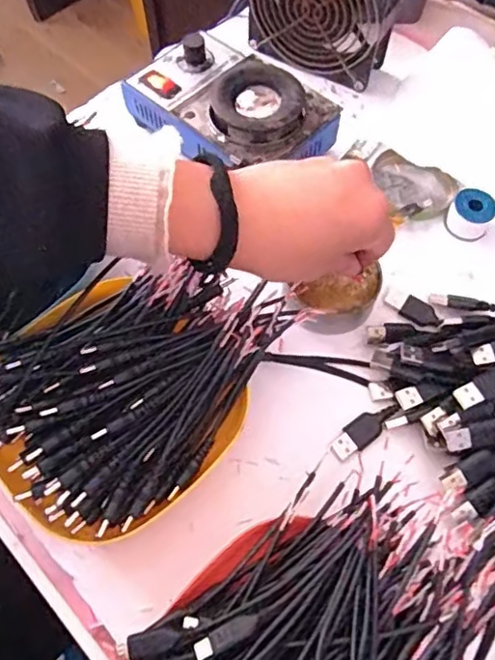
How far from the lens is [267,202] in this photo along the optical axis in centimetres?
28.6

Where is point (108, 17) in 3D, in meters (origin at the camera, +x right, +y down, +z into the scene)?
(-0.322, -0.723, 1.299)

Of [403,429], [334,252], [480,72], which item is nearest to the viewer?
[334,252]

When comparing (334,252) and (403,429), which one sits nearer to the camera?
(334,252)

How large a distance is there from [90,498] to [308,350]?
0.162 metres

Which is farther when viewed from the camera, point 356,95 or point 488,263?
point 356,95

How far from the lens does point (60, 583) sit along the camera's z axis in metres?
0.327

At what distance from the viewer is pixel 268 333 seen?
13.62 inches

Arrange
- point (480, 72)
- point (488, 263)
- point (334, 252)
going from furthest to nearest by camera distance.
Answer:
point (480, 72) > point (488, 263) > point (334, 252)

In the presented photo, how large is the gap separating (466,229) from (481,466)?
0.180m

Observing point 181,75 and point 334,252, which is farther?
point 181,75

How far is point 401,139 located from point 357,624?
348mm

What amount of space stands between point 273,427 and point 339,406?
43 mm

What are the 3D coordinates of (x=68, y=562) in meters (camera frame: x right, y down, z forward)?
(-0.096, 0.124, 0.330)

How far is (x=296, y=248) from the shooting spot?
0.297 metres

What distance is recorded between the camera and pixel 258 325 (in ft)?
1.131

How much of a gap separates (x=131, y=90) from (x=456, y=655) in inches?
16.24

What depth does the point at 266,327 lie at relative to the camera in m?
0.346

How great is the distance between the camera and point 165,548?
343mm

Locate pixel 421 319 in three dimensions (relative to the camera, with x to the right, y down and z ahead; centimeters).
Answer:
(11.6, -0.8, 39.4)

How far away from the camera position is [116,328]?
1.116ft

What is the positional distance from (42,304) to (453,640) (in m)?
0.280

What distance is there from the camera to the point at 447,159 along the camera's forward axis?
0.445 meters
